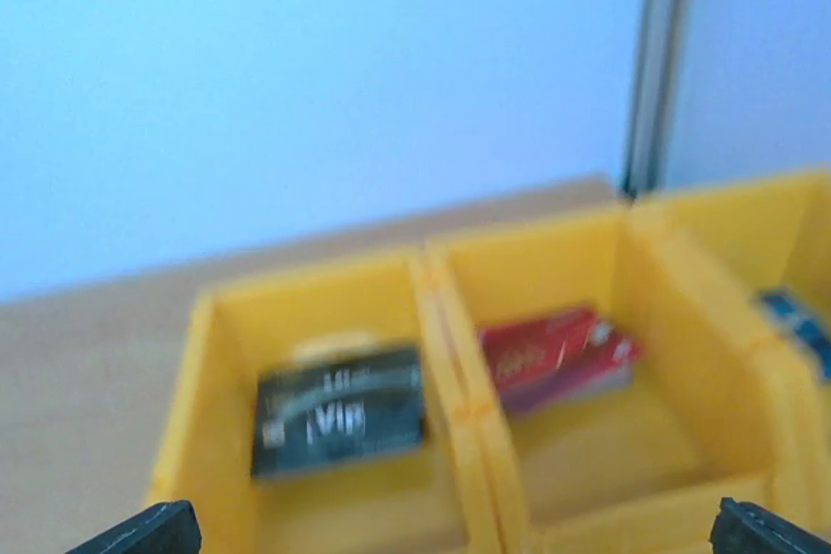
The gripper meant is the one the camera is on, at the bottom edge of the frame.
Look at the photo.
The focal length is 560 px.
- the yellow bin near (x=810, y=233) lateral position vs fingertips: Right 8in
- the yellow bin near (x=810, y=233) observed depth: 13in
